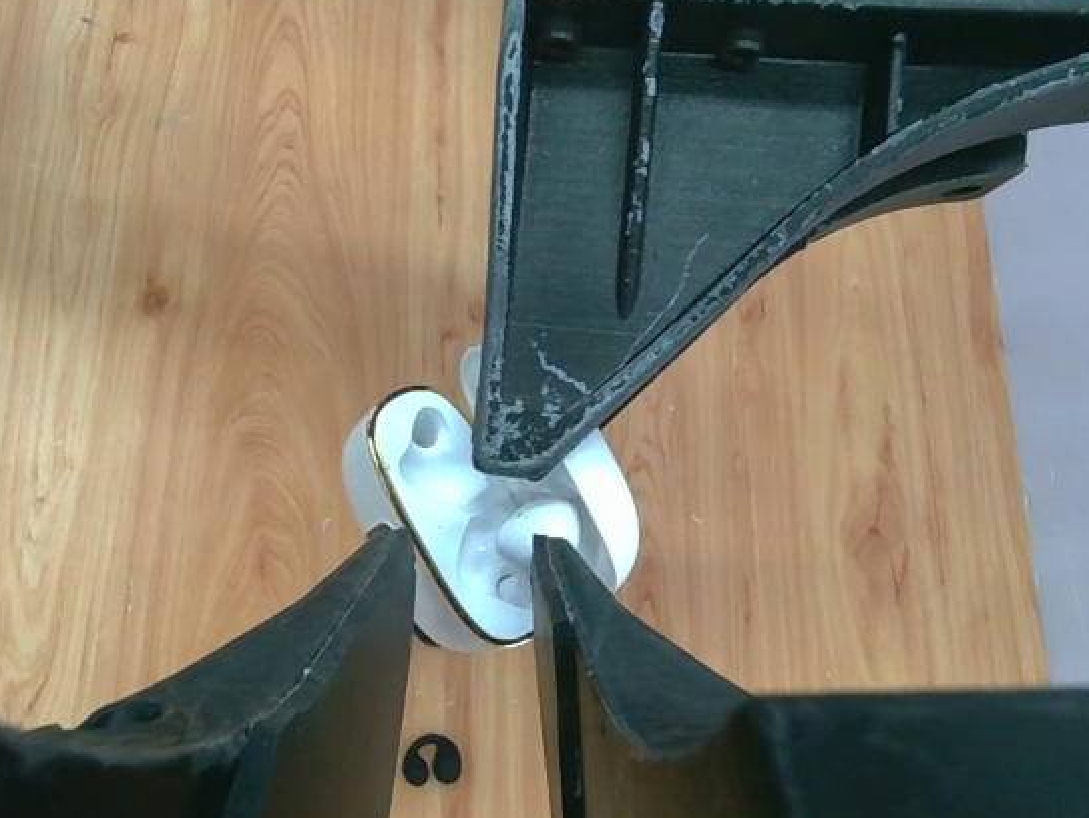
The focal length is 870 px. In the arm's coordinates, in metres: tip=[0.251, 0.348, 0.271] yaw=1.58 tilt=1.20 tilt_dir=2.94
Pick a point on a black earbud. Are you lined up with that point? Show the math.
Black earbud: at (445, 766)
Spot straight below the gripper: (449, 564)
Gap right in the image ≈ 0.098 m
Gap up in the image ≈ -0.055 m
Image right, in the arm's axes = (cos(yaw), sin(yaw)) = (cos(1.58), sin(1.58)) = (-0.009, 1.000)
Image up, in the arm's axes = (-sin(yaw), cos(yaw)) = (-1.000, -0.009)
Move = gap right × image right + gap up × image up = 0.098 × (-0.009, 1.000) + (-0.055) × (-1.000, -0.009) = (0.054, 0.098) m
New position = tip + move = (0.251, 0.348) + (0.054, 0.098) = (0.305, 0.446) m
Distance to move = √(0.054² + 0.098²) = 0.112 m
Lined up (within 0.02 m)? 0.112 ≥ 0.02, so no
